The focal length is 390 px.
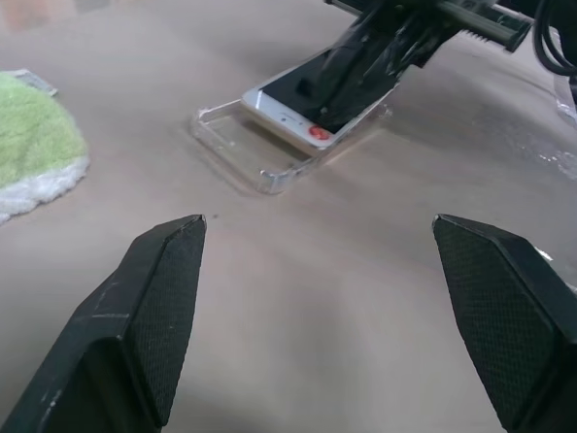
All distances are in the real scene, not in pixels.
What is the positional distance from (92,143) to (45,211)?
0.140 feet

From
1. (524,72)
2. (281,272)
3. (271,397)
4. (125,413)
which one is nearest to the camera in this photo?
(125,413)

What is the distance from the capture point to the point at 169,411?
73 mm

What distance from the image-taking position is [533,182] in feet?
0.765

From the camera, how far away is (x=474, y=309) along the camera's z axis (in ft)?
0.266

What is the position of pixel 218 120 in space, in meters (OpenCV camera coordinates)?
(-0.037, -0.050, 0.201)

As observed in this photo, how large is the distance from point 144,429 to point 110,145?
137 millimetres

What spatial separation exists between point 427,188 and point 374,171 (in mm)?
30

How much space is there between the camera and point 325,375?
124 millimetres

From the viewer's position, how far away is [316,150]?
189 mm

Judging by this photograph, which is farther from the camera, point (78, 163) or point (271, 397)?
point (78, 163)

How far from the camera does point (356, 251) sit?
0.163 m

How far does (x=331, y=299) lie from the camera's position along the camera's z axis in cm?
14.4

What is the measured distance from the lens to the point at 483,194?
0.700 ft

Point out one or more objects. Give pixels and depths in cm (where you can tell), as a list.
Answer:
- clear plastic phone case (251, 147)
- white smartphone (316, 102): 20.0 cm

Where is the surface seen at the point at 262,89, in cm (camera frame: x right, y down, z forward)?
(-1.4, -6.8, 20.4)

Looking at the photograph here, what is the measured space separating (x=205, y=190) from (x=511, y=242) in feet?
0.405

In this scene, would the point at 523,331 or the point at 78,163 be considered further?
the point at 78,163
